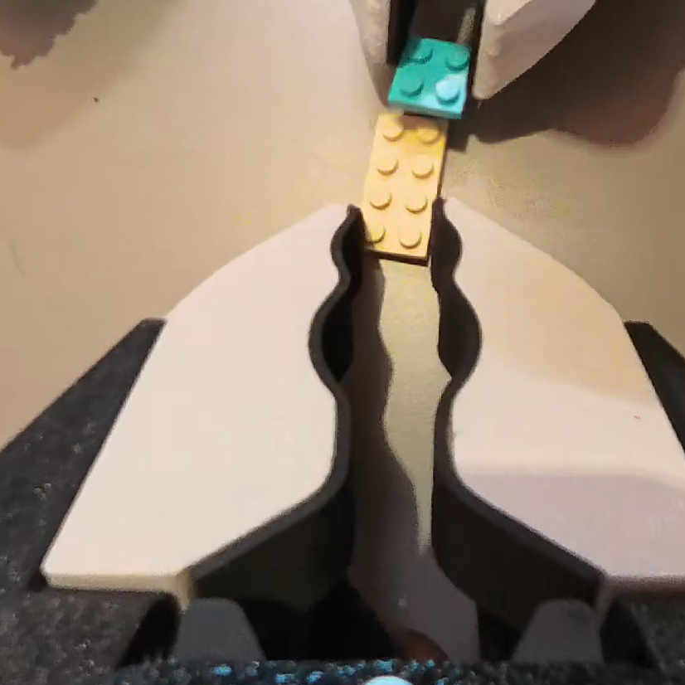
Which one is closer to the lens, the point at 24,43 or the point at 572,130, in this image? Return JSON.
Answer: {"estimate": "point at 572,130"}
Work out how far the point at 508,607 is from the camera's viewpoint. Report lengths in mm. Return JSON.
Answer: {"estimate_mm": 74}
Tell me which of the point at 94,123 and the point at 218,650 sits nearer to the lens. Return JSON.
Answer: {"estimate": "point at 218,650"}
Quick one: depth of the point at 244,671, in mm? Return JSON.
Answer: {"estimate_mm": 56}
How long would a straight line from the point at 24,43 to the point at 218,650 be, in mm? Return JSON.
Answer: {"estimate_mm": 161}
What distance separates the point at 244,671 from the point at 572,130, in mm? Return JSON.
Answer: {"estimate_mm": 129}
